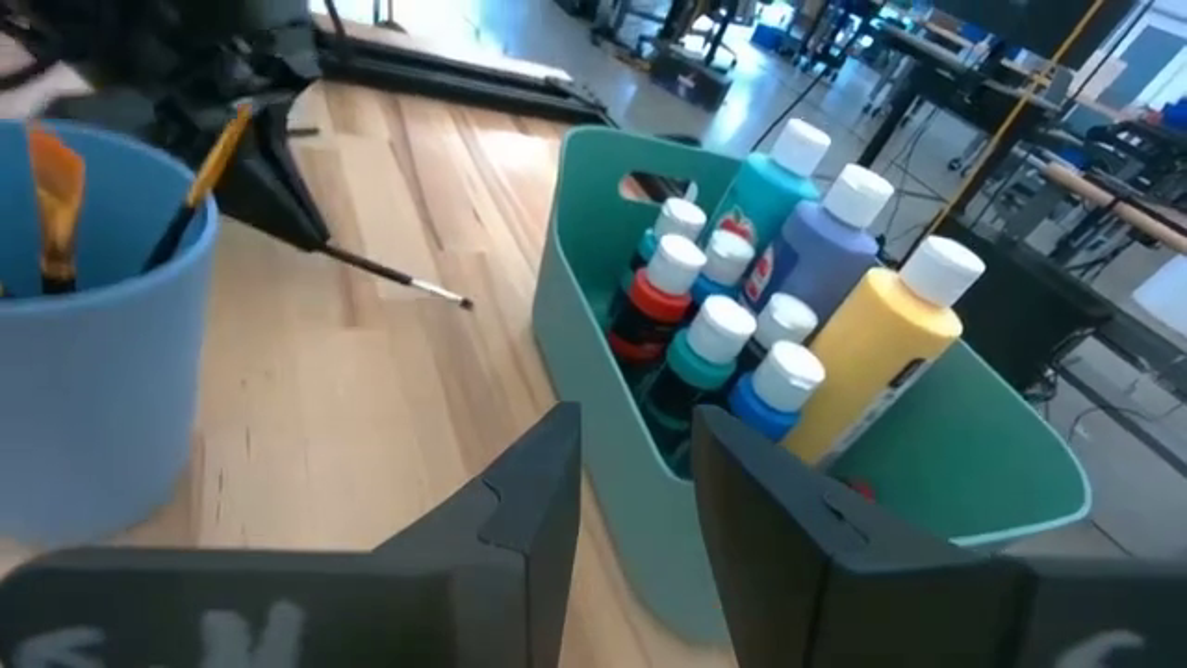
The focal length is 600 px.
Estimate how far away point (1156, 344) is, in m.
1.892
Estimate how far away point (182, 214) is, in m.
0.177
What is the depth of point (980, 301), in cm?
212.8
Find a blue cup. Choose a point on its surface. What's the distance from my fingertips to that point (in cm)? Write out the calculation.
Where the fingertips would meet: pixel (647, 439), depth ≈ 10.9 cm
Blue cup: pixel (101, 344), depth ≈ 14.9 cm
Ahead = object depth − fingertip depth = 14.9 − 10.9 = 4.0 cm
Right of the fingertips ≈ -13.3 cm
Down from the fingertips ≈ -1.7 cm
Distance = √(ahead² + right² + down²) = √(4.0² + (-13.3)² + (-1.7)²) = 14.0 cm
